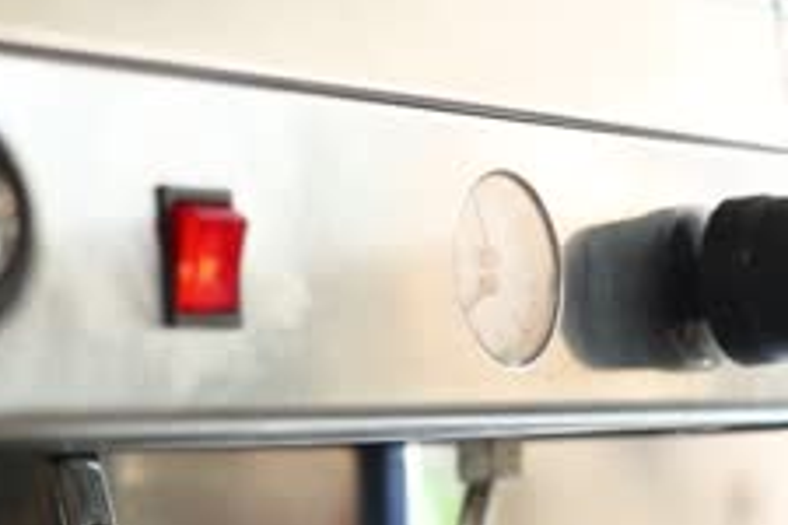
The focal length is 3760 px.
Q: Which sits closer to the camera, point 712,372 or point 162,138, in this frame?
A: point 162,138
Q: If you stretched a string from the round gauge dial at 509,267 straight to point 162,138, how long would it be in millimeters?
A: 145
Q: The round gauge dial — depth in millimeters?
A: 1093
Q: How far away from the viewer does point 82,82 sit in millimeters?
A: 966
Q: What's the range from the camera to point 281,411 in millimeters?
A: 1019
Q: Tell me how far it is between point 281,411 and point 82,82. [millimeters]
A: 108
